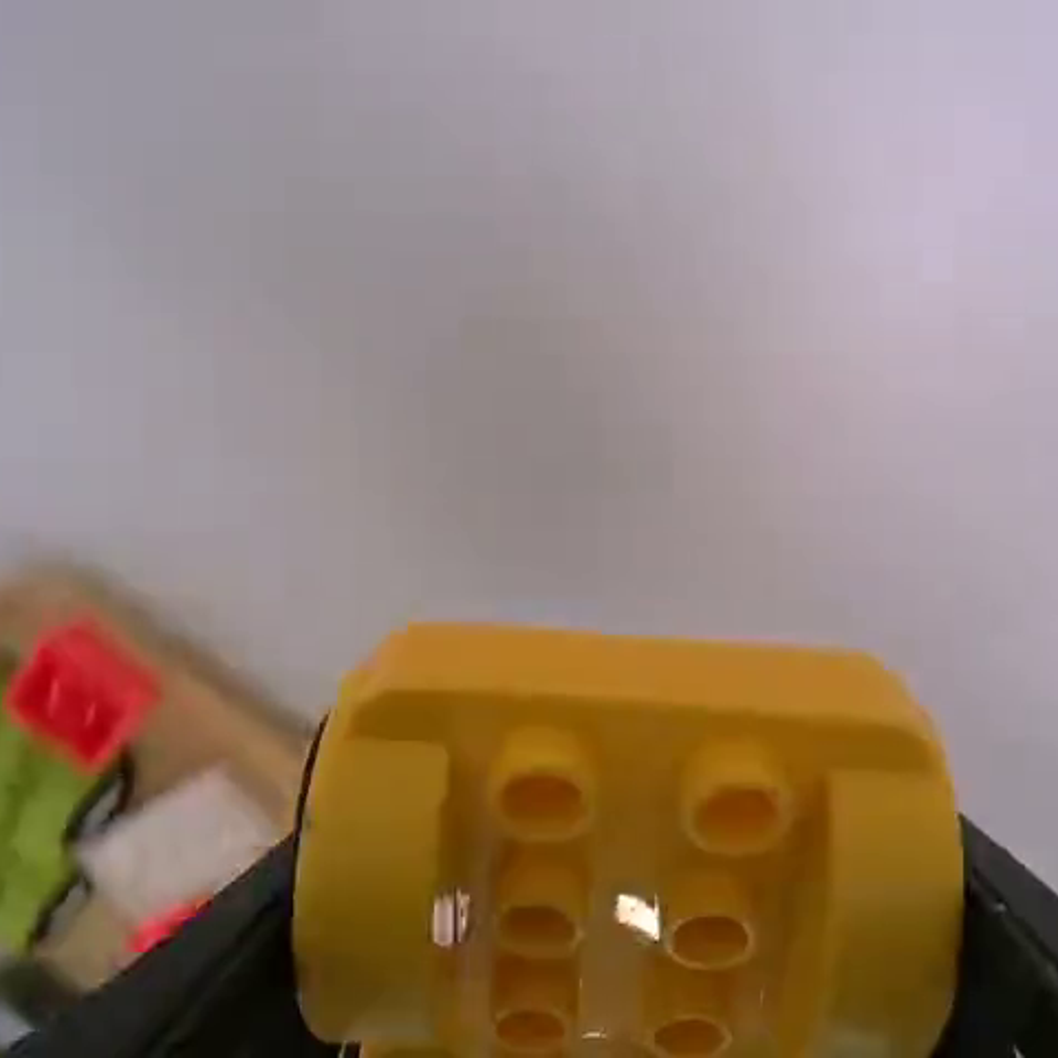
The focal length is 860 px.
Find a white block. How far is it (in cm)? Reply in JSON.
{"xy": [186, 847], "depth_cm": 26.8}
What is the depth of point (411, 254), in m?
0.204
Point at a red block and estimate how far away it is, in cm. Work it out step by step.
Position in the image: (84, 691)
Opposite edges: (26, 653), (136, 731)
Apparent size = √((136 − 26)² + (731 − 653)²) = 135 px
Actual size ≈ 3.6 cm
Depth = focal length × actual size / apparent size = 860 × 3.6 / 135 = 22.9 cm
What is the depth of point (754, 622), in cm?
23.0
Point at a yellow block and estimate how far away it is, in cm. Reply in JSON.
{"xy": [624, 884], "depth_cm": 7.4}
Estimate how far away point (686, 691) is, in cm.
7.2
